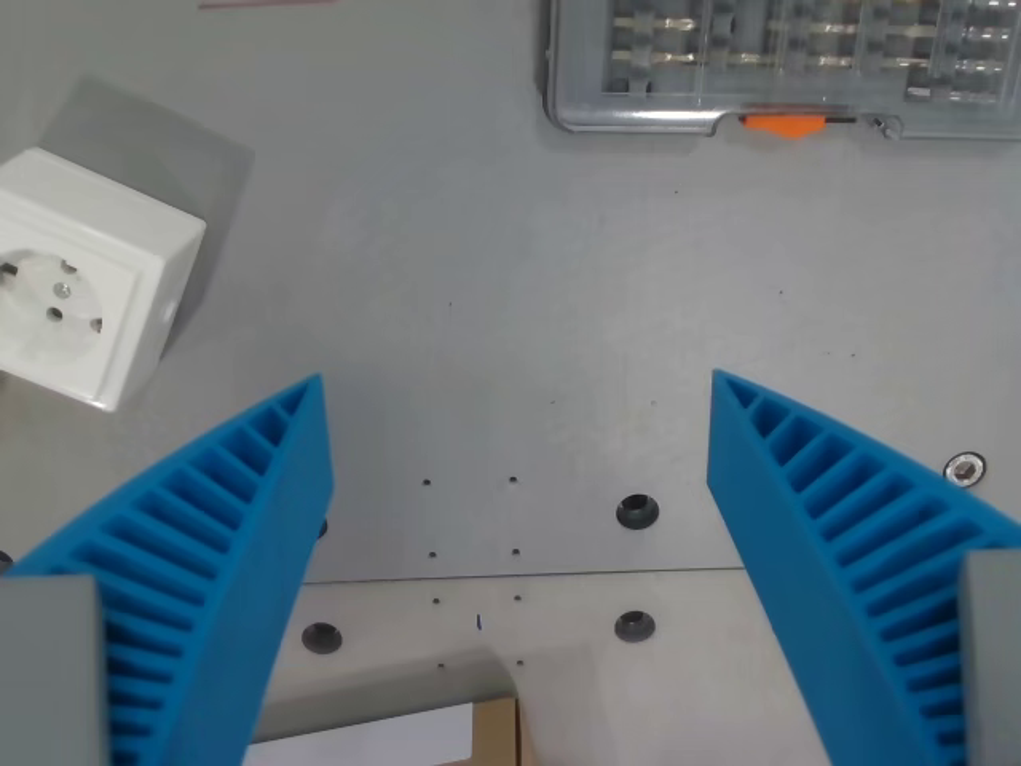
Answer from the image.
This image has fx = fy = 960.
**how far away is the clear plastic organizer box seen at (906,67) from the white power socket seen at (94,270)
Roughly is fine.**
269 mm

